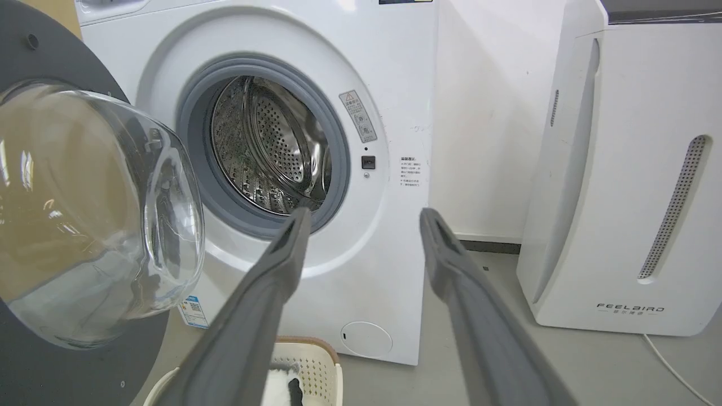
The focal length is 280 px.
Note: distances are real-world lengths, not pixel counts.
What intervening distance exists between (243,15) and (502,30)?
0.658m

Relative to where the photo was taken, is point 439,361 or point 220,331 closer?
point 220,331

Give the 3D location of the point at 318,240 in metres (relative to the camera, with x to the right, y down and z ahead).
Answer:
(-0.080, 0.077, 0.535)

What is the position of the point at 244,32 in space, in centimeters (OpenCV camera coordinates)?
(-17.3, -25.1, 40.8)

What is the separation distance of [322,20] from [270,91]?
49.5cm

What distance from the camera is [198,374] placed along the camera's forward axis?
0.054 meters

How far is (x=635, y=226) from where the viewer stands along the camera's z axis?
1.711ft

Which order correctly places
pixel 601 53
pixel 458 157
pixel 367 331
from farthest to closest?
pixel 458 157 > pixel 367 331 > pixel 601 53

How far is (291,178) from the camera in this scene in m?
0.920

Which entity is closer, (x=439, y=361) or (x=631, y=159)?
(x=631, y=159)

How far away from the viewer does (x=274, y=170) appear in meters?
0.918

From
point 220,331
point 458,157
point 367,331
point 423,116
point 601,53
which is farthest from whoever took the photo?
point 458,157

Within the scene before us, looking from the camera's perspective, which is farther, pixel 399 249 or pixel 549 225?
pixel 549 225

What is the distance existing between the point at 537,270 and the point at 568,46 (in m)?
0.513

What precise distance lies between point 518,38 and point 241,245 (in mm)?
858

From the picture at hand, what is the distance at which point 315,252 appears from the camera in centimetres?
54.6

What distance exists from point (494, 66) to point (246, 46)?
25.81 inches

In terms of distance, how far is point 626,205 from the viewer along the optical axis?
1.670 ft

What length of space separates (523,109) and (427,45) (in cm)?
58.2

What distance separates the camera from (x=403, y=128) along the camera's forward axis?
39.9 centimetres

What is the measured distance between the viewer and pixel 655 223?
1.666ft

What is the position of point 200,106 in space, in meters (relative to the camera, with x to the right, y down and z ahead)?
(-0.287, -0.170, 0.492)

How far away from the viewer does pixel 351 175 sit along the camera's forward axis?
467 millimetres
